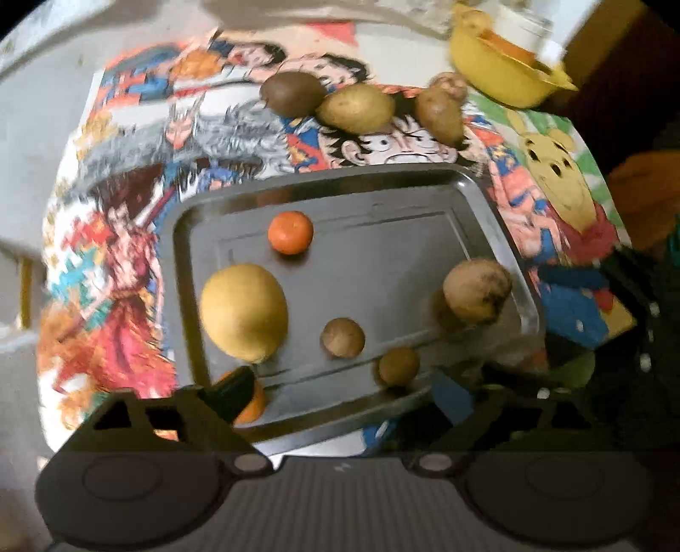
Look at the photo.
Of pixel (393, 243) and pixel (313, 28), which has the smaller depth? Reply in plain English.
Looks like pixel (393, 243).
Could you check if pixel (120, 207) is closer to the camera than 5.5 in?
No.
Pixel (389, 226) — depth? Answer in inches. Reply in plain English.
Somewhere near 10.6 in.
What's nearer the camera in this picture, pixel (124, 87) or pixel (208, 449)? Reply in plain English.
Pixel (208, 449) is nearer the lens.
